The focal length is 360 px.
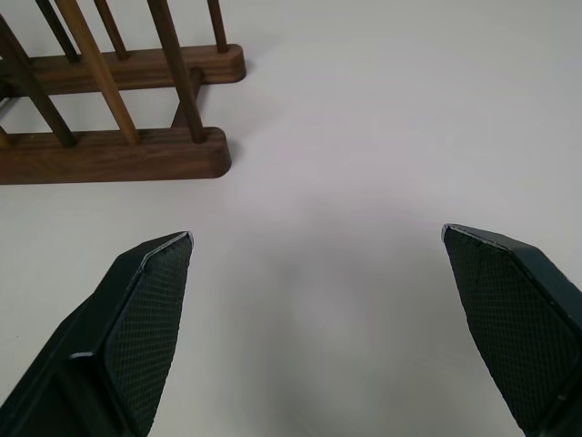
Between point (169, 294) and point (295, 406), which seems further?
point (295, 406)

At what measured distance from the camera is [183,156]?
19.5cm

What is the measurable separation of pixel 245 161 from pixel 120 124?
0.070 meters

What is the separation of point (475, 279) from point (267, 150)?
0.158 metres

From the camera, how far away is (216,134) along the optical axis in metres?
0.200

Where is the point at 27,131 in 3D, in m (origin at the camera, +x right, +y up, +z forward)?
(-0.181, 0.061, 0.248)

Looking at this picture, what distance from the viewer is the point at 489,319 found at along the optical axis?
0.258 ft

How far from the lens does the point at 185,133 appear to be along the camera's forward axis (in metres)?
0.200

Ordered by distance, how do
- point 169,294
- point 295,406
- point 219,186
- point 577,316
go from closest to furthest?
point 577,316, point 169,294, point 295,406, point 219,186

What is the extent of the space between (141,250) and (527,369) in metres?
0.081

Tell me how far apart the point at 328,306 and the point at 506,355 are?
8.2 cm

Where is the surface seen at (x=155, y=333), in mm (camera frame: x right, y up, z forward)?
(-27, -24, 74)

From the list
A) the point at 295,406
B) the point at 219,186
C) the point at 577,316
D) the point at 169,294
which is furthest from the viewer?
the point at 219,186

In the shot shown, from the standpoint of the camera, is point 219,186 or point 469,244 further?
point 219,186

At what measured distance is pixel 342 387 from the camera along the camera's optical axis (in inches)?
5.19

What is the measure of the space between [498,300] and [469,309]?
13 millimetres

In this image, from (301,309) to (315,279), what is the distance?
1.5 cm

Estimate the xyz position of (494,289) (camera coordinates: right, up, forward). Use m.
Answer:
(0.045, -0.015, 0.077)

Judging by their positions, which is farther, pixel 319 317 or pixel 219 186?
pixel 219 186

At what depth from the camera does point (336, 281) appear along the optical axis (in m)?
0.156

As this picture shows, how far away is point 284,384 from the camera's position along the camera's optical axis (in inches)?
5.28

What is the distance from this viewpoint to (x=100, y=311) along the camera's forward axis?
61mm

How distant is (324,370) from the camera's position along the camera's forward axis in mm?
136
